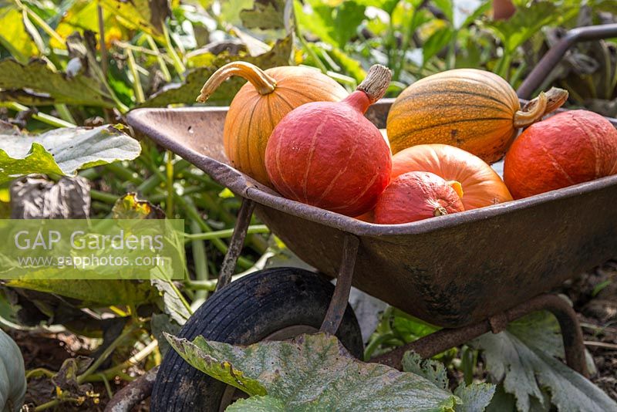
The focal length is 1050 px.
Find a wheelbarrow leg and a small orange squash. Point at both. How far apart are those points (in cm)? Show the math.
Wheelbarrow leg: pixel (498, 326), depth ≈ 174.6 cm
Small orange squash: pixel (464, 112), depth ≈ 170.7 cm
Offset in the image plane ≈ 35.7 cm
Depth offset = 174.6 − 170.7 = 3.9 cm
Distance = √(offset in the image plane² + depth offset²) = √(35.7² + 3.9²) = 35.9 cm
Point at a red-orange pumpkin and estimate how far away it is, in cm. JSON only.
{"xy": [333, 151], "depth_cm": 150.0}
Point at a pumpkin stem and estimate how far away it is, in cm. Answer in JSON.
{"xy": [241, 72], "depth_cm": 161.3}
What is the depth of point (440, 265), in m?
1.485
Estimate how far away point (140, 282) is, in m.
1.843
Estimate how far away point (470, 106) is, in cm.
170.5
